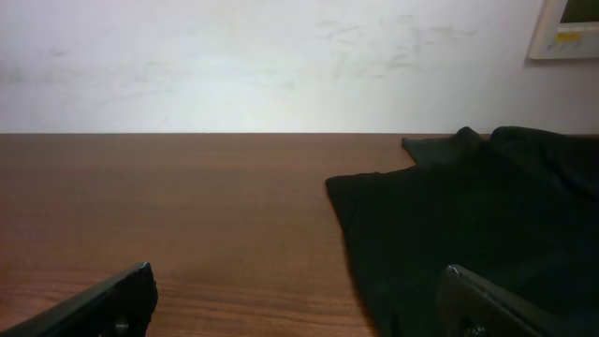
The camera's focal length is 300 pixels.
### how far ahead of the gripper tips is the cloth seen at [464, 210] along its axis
about 25.7 cm

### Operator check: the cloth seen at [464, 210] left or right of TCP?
right

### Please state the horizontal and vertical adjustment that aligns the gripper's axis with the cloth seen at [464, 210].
21.2 cm to the right; 13.8 cm down

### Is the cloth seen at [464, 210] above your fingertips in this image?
yes

